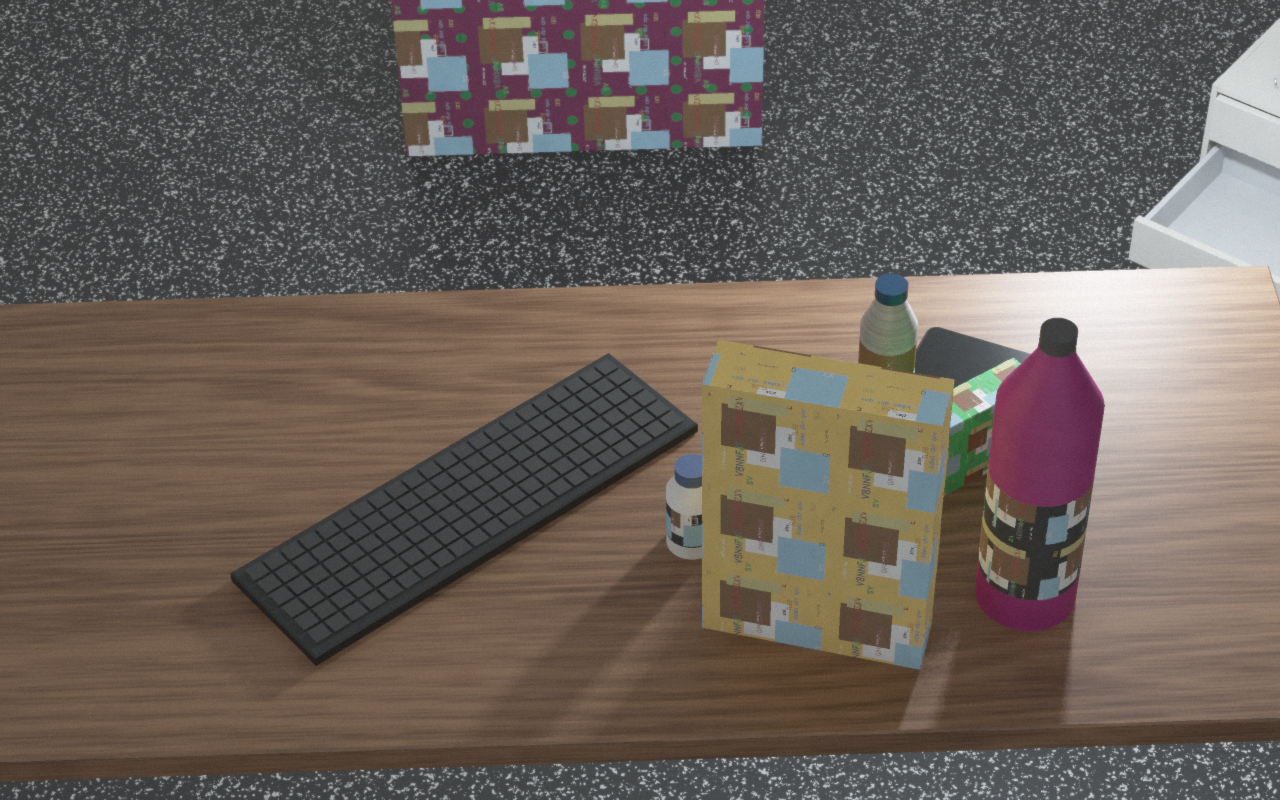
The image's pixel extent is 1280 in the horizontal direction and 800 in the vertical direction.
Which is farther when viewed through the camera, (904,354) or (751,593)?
(904,354)

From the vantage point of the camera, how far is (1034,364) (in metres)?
2.053

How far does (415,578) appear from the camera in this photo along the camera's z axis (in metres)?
2.253

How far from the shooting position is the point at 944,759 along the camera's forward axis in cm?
325.9

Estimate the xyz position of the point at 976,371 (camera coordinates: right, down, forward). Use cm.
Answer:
(32.0, -2.7, 244.4)

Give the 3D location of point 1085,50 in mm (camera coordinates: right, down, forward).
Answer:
(751, -589, 4337)

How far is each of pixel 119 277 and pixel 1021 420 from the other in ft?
7.228

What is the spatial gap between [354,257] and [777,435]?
2032 mm

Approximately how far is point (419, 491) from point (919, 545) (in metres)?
0.492

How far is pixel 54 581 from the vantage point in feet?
7.481

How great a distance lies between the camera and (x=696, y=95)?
408.7 cm

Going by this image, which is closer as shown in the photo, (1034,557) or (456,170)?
(1034,557)

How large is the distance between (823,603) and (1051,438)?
0.248 meters

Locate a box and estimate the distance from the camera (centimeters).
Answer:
[822,501], 208.1 centimeters

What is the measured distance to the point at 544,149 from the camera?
13.627 feet

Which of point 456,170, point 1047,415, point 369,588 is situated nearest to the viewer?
point 1047,415

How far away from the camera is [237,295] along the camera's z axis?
3923mm

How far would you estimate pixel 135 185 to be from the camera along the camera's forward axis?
4.119m
